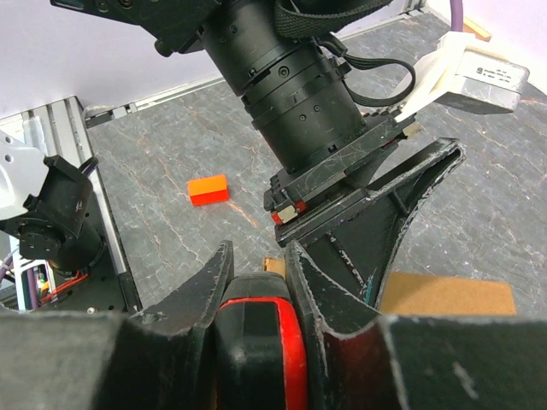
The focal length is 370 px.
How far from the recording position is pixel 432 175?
182 millimetres

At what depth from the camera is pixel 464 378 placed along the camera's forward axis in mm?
32

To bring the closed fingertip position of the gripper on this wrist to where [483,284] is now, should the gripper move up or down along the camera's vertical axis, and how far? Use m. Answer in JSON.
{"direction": "down", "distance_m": 0.034}

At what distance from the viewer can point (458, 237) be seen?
1.554 ft

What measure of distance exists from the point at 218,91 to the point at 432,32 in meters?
0.43

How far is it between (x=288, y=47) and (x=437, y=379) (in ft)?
0.61

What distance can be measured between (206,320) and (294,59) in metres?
0.16

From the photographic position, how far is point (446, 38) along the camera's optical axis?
0.20 meters

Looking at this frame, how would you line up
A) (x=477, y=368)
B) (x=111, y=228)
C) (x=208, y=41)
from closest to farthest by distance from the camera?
1. (x=477, y=368)
2. (x=208, y=41)
3. (x=111, y=228)

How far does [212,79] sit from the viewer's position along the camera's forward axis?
2.223 feet

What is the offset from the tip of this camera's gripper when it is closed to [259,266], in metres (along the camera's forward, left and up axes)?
(0.305, 0.013, -0.058)

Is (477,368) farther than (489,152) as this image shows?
No

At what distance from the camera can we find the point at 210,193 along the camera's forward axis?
1.605 ft

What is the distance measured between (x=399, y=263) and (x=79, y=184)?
1.229 feet

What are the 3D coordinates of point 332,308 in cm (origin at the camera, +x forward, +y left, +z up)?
(8.1, -1.3, -2.3)

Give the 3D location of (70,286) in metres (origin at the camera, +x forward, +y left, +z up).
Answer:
(0.425, 0.238, -0.096)

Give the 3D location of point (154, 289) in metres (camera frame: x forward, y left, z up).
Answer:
(0.439, 0.143, -0.102)

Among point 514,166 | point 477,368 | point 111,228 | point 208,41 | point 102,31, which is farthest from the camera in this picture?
point 102,31

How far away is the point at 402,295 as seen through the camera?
23.5 centimetres

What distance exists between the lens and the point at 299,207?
0.20m

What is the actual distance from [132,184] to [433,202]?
420 millimetres

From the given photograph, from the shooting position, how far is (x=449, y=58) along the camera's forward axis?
19.1 centimetres

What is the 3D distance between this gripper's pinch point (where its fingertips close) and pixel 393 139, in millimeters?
105

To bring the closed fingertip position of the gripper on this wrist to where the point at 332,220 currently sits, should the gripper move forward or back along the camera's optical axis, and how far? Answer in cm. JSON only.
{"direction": "forward", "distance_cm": 3.1}

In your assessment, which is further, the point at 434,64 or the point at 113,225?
the point at 113,225

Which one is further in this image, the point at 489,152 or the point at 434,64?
the point at 489,152

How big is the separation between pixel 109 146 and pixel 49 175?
0.756 feet
